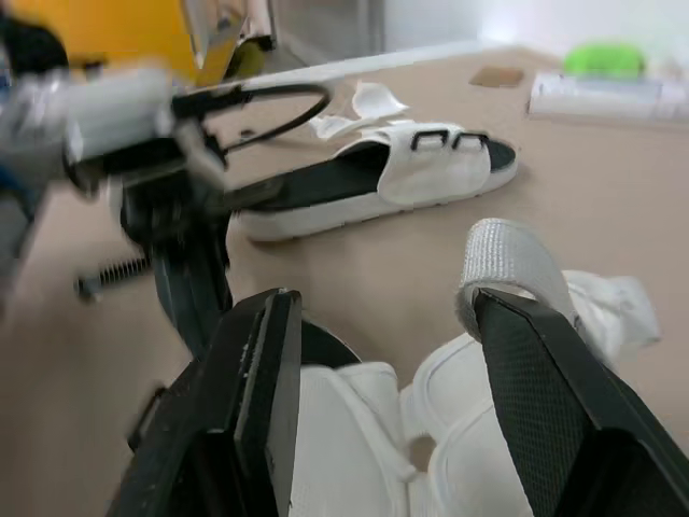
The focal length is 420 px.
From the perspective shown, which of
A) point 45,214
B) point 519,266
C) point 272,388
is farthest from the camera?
point 45,214

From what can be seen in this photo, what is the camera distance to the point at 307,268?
1.016ft

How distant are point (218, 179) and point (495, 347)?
0.176m

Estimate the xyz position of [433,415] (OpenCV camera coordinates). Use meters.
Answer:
(0.038, 0.067, 0.187)

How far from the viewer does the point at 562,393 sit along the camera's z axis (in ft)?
0.205

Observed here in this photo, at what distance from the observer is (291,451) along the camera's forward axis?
72 millimetres

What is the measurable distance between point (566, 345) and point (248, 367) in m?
0.051

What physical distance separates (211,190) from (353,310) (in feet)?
0.381

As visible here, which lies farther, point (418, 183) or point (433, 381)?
point (418, 183)

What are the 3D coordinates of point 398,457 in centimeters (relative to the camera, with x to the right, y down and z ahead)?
(2.1, 7.9, 17.1)

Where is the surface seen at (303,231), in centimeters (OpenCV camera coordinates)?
(-3.4, -2.4, 32.7)

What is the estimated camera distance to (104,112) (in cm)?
16.0

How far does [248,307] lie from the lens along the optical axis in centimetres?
8.0

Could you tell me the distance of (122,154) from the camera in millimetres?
180

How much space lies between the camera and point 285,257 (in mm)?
320

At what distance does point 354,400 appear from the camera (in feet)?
0.607

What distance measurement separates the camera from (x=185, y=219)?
8.01 inches

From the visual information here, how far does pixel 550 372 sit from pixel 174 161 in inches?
7.37

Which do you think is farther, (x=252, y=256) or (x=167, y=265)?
(x=252, y=256)

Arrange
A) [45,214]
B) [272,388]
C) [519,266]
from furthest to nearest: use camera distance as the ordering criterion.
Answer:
1. [45,214]
2. [519,266]
3. [272,388]

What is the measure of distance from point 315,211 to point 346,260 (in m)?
0.043

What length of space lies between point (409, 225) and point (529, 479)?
0.917 feet

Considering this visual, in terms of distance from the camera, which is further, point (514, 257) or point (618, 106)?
point (618, 106)
